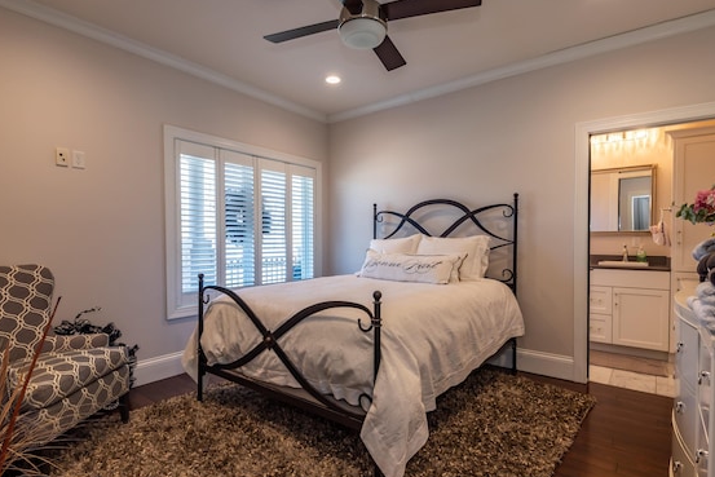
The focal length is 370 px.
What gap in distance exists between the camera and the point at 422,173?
4022 millimetres

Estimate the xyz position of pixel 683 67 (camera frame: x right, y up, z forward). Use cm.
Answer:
(234, 122, 275)

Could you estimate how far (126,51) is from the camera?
3032mm

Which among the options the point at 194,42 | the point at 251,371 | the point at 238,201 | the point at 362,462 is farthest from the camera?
the point at 238,201

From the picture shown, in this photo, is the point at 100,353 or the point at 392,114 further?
the point at 392,114

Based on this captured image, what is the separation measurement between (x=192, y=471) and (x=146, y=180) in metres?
2.28

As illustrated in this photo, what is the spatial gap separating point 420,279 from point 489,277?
94 centimetres

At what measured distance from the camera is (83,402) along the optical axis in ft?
6.48

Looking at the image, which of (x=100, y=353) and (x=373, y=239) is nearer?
(x=100, y=353)

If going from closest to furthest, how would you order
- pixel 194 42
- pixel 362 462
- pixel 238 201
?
pixel 362 462, pixel 194 42, pixel 238 201

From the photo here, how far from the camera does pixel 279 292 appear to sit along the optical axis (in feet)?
8.46

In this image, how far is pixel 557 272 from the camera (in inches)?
126

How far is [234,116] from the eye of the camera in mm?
3794

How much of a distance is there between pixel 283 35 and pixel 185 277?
86.2 inches

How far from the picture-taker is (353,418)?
187 centimetres

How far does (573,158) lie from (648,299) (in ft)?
6.06

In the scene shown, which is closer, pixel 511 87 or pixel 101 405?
pixel 101 405

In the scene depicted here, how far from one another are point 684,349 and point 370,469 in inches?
59.1

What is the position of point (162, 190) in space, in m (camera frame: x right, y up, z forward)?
(-1.67, 0.40, 3.22)

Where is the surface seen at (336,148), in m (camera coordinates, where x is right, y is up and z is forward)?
(-0.26, 1.14, 4.79)

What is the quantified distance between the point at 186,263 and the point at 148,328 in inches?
25.0

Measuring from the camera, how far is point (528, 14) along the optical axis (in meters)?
2.66

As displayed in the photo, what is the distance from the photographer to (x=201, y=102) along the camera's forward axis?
352 centimetres
